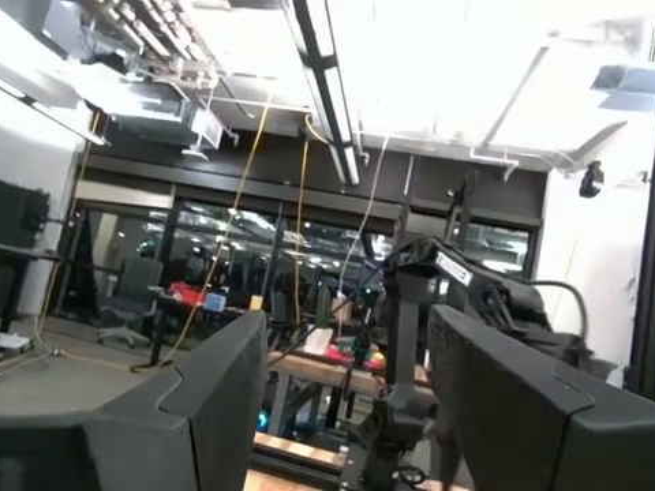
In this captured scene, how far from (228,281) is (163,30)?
251.3 centimetres

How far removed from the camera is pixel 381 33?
3.057 m

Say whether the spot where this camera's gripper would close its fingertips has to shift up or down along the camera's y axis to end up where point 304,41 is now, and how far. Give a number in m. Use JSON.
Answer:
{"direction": "up", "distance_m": 1.187}

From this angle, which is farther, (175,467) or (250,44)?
(250,44)

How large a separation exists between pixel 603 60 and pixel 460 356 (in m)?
2.993

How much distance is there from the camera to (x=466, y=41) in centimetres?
296.1

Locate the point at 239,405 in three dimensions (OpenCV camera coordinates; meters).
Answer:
(-0.016, 0.028, 0.076)

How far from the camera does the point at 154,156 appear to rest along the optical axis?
5184mm

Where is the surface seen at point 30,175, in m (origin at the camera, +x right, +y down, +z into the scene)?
(-3.154, -0.747, 4.508)

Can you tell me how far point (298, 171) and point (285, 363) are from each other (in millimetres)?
3187

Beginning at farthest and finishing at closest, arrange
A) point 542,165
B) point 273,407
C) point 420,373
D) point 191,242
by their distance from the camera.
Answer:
point 191,242
point 542,165
point 273,407
point 420,373

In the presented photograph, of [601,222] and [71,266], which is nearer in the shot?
[601,222]

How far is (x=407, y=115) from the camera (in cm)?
399.3

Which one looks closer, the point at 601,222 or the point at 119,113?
the point at 601,222

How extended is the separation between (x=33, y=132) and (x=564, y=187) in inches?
210.71

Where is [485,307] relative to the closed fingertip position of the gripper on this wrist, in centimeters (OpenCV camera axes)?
(20.1, 6.1, 47.8)

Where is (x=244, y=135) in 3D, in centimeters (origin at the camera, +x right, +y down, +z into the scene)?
(-96.2, -127.1, 509.1)

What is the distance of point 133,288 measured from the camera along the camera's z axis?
4.815 metres

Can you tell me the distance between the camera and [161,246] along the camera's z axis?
195.76 inches

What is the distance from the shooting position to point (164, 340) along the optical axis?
15.063ft

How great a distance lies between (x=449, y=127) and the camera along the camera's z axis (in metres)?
4.050

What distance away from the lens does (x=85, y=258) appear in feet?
16.504

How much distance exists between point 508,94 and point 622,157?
1.007 metres

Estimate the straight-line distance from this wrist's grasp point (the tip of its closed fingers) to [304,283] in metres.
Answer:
4.583

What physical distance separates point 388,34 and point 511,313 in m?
2.944

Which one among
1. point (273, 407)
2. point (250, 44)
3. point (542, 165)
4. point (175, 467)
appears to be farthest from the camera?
point (542, 165)

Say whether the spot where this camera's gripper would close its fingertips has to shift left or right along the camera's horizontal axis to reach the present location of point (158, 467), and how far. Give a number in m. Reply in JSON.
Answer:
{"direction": "left", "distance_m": 0.022}
